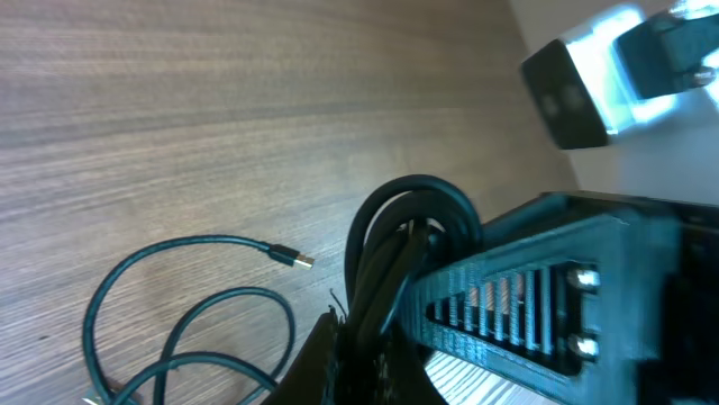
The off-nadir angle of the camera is 38°.
